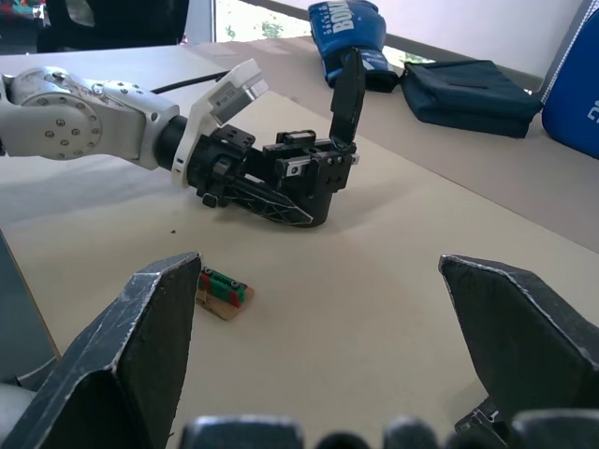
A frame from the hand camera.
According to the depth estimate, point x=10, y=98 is 10.0 in from the camera.
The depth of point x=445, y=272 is 4.0 in.
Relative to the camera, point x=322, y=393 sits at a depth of 7.7 in.
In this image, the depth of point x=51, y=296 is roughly 8.9 in.
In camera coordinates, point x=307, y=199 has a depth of 11.6 in.
